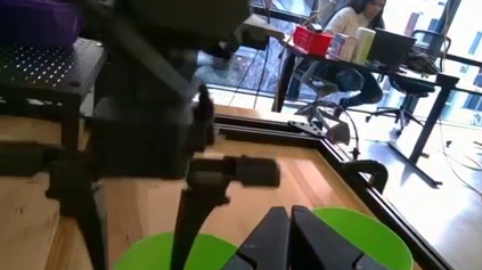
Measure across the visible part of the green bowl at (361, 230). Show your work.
Physical span ≈ 10.5 cm
Edge pixels: (333, 207), (412, 268)
Span in pixels = √((412 − 333)² + (268 − 207)²) = 100 px
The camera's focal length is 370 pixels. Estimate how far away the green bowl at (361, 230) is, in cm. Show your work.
Distance = focal length × physical span ÷ span in pixels = 370 × 10.5 ÷ 100 = 38.9 cm
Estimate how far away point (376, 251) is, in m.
0.419
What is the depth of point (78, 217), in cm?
22.9
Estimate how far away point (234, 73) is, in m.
3.424
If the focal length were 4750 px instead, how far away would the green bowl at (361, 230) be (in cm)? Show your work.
Distance = focal length × physical span ÷ span in pixels = 4750 × 10.5 ÷ 100 = 498.8 cm
